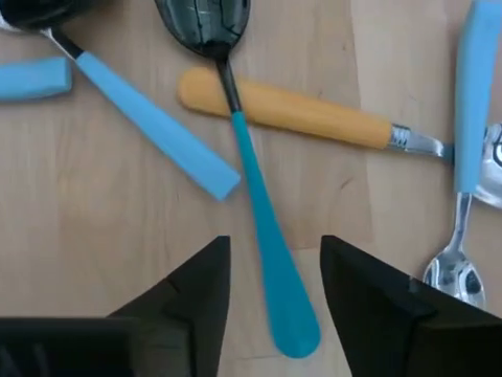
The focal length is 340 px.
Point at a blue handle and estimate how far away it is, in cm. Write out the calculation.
Position in the image: (197, 160)
Edges: (76, 59), (232, 189)
Span in pixels = √((232 - 76)² + (189 - 59)²) = 203 px
Real span ≈ 8.7 cm
Distance = focal length × real span / span in pixels = 340 × 8.7 / 203 = 14.6 cm
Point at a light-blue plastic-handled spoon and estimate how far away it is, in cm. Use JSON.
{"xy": [35, 79], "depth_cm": 14.0}
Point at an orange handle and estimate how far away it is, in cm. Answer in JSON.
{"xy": [280, 109], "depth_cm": 14.7}
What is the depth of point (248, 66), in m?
0.154
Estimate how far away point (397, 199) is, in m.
0.155
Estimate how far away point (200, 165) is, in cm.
14.3
